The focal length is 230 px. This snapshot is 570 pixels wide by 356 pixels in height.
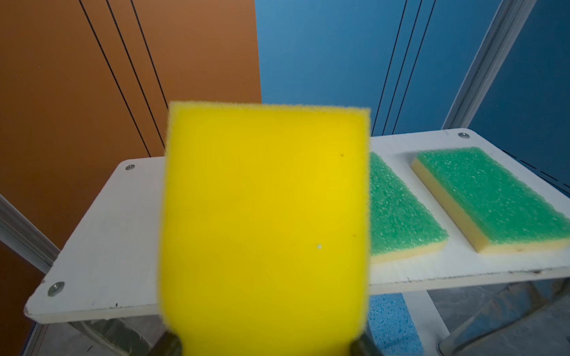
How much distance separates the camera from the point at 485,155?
0.885ft

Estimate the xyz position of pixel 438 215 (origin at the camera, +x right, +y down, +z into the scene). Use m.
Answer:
(0.148, 0.034, 0.237)

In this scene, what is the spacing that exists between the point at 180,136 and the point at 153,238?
18.1 centimetres

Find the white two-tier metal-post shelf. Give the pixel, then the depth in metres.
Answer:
(102, 229), 0.221 metres

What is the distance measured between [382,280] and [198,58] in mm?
451

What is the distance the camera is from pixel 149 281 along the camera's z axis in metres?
0.182

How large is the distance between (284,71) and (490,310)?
493mm

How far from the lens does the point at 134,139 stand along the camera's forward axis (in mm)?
473

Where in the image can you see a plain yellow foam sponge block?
(264, 212)

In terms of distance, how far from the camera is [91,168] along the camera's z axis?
0.476 metres

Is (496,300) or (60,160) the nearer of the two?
(496,300)

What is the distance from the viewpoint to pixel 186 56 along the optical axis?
0.421m

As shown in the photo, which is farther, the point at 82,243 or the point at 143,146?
the point at 143,146

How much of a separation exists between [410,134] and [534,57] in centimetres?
48.2

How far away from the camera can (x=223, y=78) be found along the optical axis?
1.529 ft

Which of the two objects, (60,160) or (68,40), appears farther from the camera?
(60,160)

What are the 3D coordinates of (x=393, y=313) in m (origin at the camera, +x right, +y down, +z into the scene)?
(0.191, 0.227, 0.422)

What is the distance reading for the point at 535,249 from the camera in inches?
8.02

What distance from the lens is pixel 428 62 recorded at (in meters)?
0.612
